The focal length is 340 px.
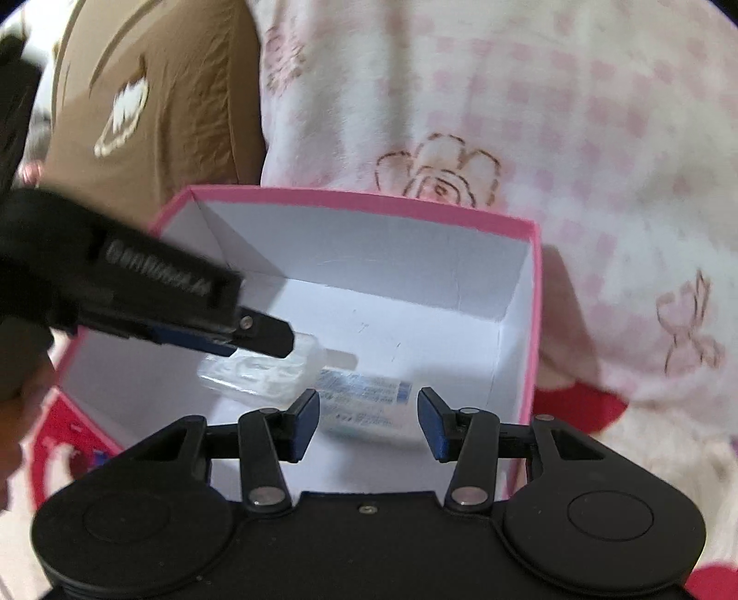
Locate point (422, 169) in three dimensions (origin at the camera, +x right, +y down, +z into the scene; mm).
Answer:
(40, -107, 226)

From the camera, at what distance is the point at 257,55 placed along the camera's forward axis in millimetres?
253

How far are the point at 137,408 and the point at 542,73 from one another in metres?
0.388

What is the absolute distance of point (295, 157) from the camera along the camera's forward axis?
25.8 centimetres

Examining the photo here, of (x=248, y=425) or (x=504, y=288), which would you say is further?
(x=504, y=288)

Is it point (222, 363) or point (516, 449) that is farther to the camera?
point (222, 363)

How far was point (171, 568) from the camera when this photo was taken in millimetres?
35

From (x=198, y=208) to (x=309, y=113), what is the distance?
126 millimetres

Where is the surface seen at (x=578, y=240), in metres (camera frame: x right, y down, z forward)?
(0.140, -0.052, 0.191)

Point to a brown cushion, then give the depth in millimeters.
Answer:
(152, 101), 261 millimeters

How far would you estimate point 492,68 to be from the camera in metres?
0.165

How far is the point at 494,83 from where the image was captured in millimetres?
171

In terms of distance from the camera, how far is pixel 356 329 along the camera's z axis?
0.277m

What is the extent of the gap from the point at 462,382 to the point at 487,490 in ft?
0.606

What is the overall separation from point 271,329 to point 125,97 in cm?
41.8

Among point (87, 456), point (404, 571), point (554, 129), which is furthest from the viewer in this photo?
point (87, 456)

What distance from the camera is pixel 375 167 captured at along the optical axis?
9.51 inches

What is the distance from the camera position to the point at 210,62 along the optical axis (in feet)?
0.787
